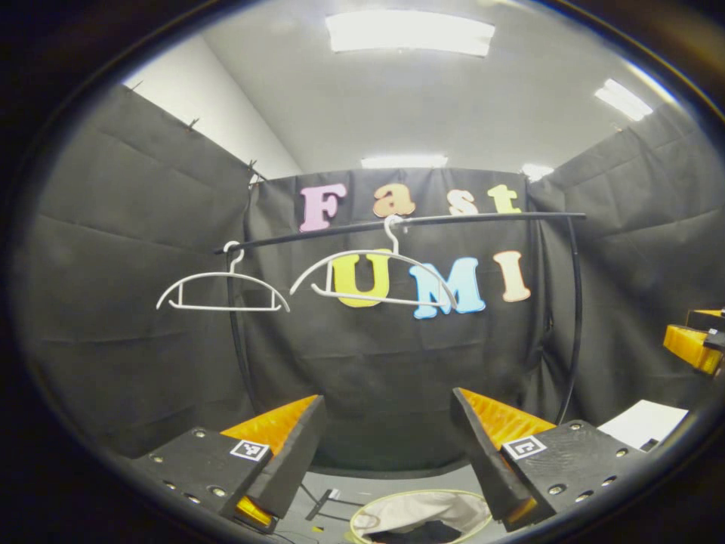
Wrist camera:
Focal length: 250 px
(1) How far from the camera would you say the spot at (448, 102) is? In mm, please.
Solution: approximately 1701 millimetres
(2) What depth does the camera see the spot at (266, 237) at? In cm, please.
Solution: approximately 133.9 centimetres
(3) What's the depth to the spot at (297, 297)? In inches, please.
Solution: approximately 48.5 inches
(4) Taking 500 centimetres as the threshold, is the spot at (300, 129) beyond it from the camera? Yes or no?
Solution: no
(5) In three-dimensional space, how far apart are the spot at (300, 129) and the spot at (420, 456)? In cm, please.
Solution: approximately 343.8 centimetres
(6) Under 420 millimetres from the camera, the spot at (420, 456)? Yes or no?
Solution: no
